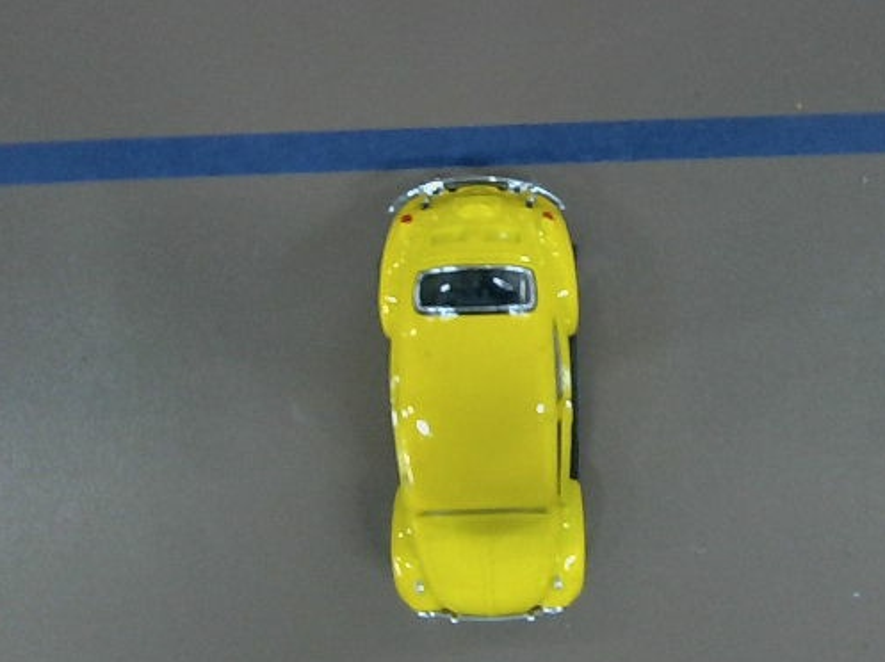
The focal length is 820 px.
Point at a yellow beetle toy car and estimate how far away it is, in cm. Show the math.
Pixel: (476, 269)
Endpoints: (475, 178), (487, 618)
Span in the image = √((487 - 475)² + (618 - 178)²) = 440 px
Real span ≈ 10.2 cm
Distance from the camera = focal length · real span / span in the image = 820 · 10.2 / 440 = 19.0 cm
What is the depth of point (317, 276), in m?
0.211
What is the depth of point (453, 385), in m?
0.180
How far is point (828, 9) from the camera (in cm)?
20.1
